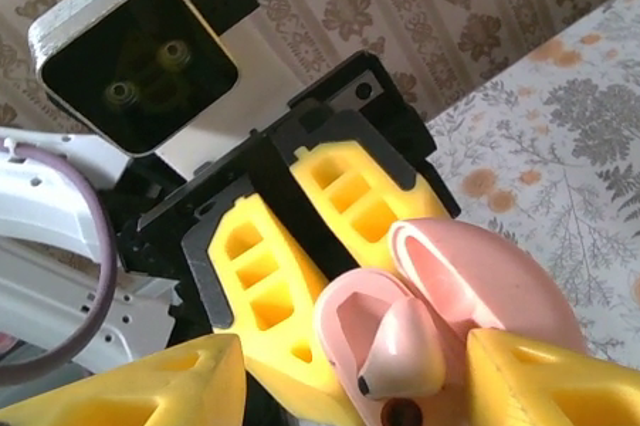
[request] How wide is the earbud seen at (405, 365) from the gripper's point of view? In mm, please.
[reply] 12 millimetres
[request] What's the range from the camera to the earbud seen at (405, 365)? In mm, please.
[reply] 93 millimetres
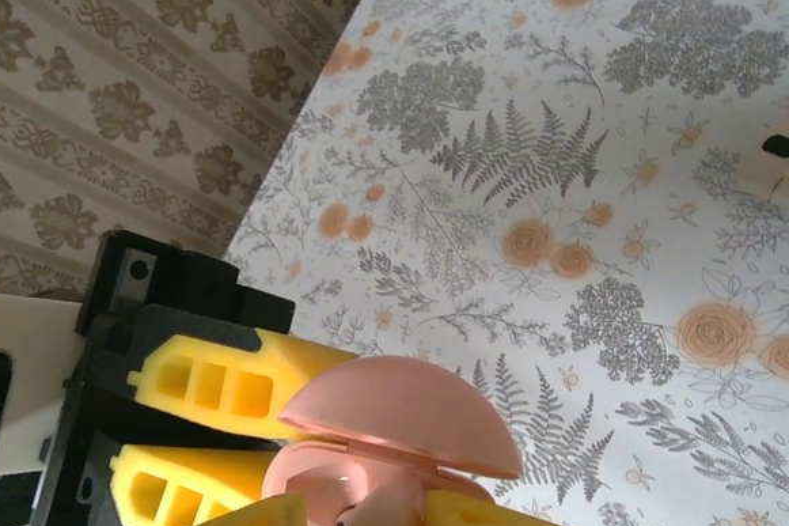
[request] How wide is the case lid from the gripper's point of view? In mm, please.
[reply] 17 millimetres
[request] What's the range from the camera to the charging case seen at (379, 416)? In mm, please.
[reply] 93 millimetres
